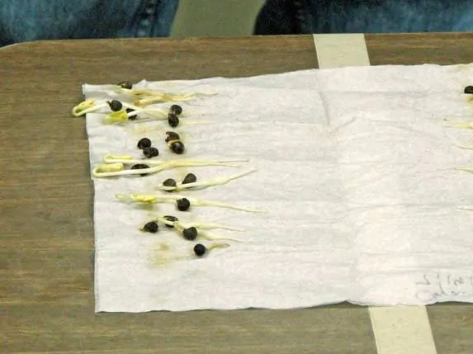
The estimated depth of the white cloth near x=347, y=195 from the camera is 892 millimetres.
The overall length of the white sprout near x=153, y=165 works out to 83 millimetres.
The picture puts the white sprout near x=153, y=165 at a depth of 903 millimetres.
